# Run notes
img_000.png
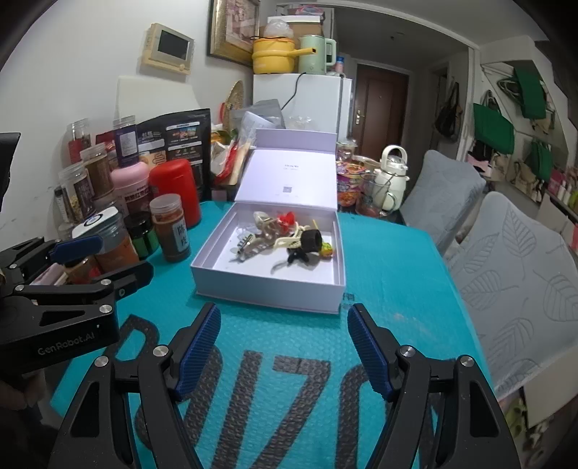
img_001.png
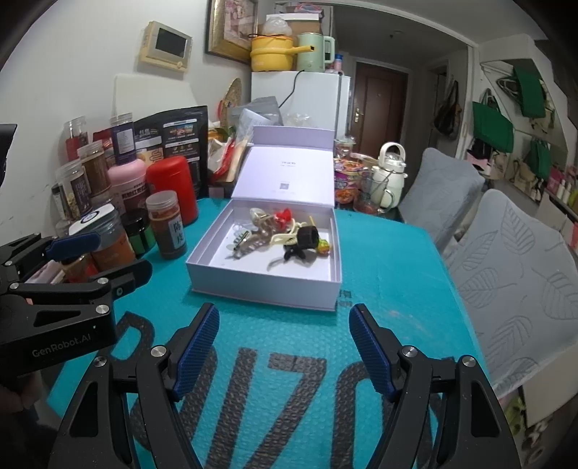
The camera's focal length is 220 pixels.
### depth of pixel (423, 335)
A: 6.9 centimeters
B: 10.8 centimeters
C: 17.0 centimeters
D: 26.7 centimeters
D

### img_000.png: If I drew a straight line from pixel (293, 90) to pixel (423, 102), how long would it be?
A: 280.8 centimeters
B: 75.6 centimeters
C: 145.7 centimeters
A

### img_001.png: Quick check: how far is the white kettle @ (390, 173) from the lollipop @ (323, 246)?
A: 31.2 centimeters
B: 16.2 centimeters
A

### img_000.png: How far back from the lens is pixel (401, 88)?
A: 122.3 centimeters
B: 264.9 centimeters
B

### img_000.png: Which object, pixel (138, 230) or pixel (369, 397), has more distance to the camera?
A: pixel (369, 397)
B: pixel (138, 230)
B

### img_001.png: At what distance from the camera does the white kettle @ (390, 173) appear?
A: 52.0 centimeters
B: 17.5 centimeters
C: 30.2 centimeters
A

